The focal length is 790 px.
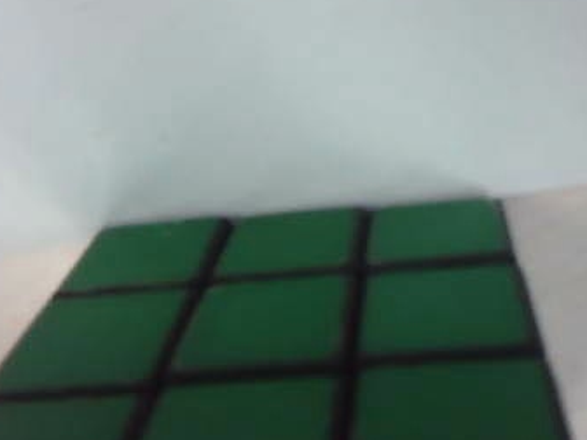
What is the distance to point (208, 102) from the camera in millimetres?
106

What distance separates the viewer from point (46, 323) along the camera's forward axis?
0.096 meters

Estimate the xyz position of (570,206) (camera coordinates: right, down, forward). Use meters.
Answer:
(0.040, -0.002, 0.111)

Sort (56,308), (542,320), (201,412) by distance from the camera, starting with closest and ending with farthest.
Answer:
(201,412), (56,308), (542,320)

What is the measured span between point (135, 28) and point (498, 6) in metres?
0.046

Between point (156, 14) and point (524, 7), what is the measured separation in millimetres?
46

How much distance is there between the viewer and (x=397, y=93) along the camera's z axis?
10.4 centimetres

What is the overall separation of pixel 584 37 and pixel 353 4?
0.030 m

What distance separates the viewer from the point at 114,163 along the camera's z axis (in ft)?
0.363

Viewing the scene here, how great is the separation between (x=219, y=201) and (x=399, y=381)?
1.87 inches

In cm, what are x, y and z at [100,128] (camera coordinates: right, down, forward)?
(-2.5, -1.2, 10.8)

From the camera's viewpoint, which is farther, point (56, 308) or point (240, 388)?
point (56, 308)

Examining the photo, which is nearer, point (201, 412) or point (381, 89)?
point (201, 412)

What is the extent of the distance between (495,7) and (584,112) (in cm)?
2.0

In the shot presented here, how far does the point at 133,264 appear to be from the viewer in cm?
10.4

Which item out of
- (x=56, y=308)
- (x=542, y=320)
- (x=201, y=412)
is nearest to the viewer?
(x=201, y=412)

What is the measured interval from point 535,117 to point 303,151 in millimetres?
32

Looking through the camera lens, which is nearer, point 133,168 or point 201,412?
point 201,412

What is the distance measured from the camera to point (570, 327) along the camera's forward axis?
0.399 ft

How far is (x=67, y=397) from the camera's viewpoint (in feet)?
0.270

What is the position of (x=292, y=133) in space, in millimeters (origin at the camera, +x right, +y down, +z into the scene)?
(0, -12, 107)

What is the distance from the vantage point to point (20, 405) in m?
0.083

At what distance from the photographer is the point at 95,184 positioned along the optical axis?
0.112m
